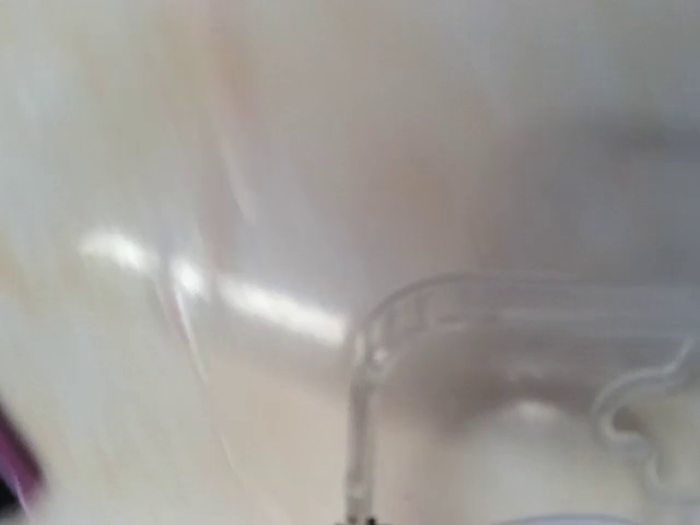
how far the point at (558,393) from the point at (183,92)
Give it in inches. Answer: 3.7 in
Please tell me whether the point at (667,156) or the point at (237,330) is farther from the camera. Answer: the point at (237,330)
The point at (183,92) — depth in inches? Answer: 4.0 in
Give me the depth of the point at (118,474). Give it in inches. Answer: 5.5 in
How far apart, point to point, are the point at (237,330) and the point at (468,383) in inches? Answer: 1.9 in
